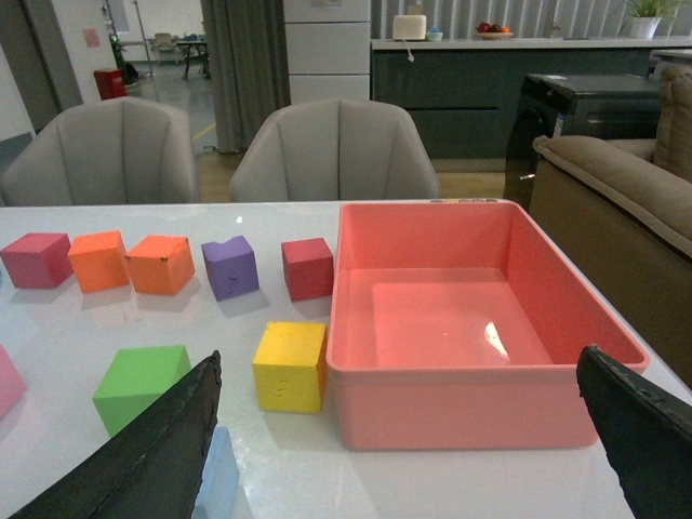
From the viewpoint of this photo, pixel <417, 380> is 0.321 m away.
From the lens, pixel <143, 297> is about 0.589 m away.
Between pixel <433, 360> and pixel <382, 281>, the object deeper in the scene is pixel <382, 281>.
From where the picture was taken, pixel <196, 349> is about 0.497 m away.
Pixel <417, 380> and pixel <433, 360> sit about 0.157 m from each other.
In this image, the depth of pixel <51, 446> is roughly 0.387 m.
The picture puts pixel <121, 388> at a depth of 0.358 m.
